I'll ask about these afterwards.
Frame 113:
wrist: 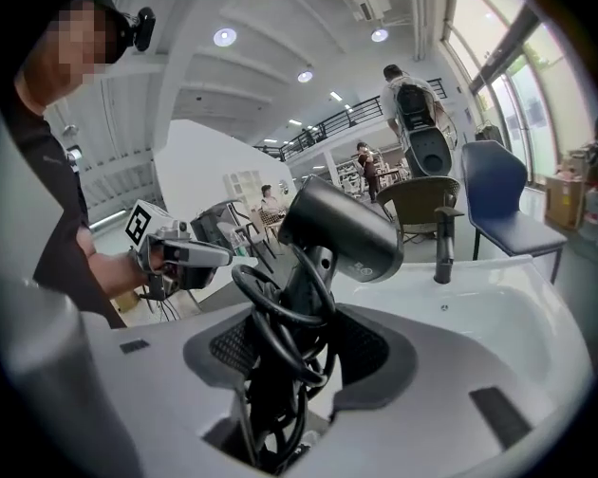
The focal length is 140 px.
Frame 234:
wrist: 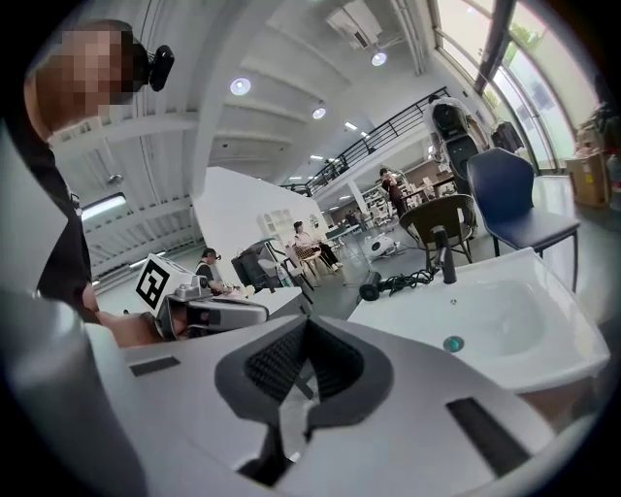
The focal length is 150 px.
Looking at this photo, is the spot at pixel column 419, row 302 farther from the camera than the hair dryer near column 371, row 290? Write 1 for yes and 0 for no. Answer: 0
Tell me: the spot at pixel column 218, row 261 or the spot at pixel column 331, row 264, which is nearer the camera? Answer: spot at pixel column 218, row 261
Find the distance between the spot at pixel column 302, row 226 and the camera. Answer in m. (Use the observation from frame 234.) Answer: 3.3
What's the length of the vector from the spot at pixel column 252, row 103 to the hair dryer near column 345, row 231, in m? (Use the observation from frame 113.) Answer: 6.7
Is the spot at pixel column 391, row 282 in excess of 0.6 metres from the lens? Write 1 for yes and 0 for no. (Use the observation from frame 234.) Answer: 0
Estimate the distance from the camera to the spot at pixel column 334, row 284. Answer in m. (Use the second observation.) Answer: 2.1
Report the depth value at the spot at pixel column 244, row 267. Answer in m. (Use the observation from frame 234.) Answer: 2.3
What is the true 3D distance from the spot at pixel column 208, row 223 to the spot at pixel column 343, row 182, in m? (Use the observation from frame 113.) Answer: 5.2
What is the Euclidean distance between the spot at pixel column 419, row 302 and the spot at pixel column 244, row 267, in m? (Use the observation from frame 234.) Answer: 2.4
